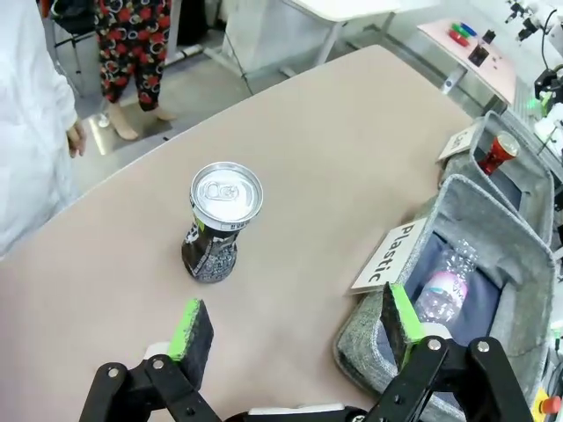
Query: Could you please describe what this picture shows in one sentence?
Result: A gripper is held over a pale table with a dark drink can standing on it, next to grey bins holding a plastic bottle and a red can, while people stand in the background.
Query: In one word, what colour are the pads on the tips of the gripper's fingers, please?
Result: Green
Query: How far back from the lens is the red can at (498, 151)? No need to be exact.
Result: 437 mm
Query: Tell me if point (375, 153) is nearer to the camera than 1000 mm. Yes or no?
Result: yes
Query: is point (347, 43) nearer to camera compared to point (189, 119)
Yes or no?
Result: no
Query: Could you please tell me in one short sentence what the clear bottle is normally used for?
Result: It is normally used for holding a drink such as water.
